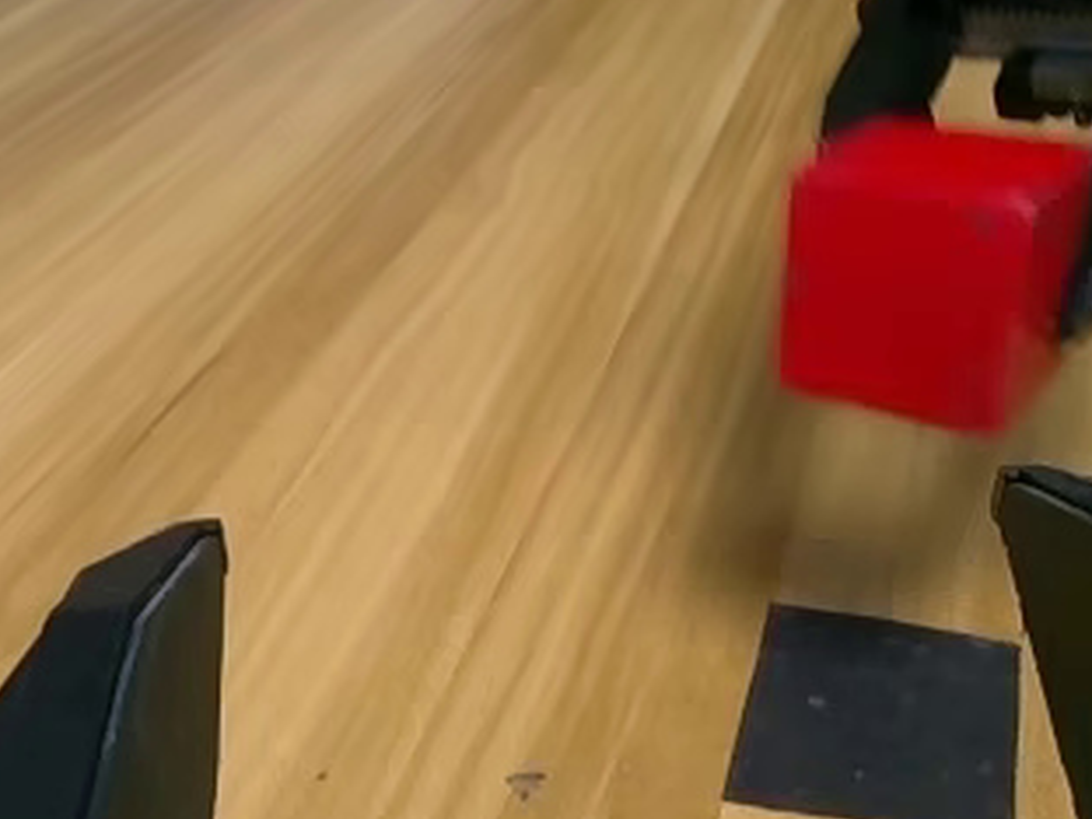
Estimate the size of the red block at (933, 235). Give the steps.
Physical size: about 5.1 cm
Edge pixels: (894, 412), (956, 132)
Size in pixels = sqrt((956 - 894)^2 + (412 - 132)^2) = 287 px
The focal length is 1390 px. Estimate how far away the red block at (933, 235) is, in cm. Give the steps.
Distance from the camera = focal length * physical size / size in pixels = 1390 * 5.1 / 287 = 24.7 cm
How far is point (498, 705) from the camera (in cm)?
27.2
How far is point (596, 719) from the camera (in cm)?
26.7
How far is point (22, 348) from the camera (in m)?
0.404
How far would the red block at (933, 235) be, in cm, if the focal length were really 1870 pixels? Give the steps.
Distance from the camera = focal length * physical size / size in pixels = 1870 * 5.1 / 287 = 33.2 cm
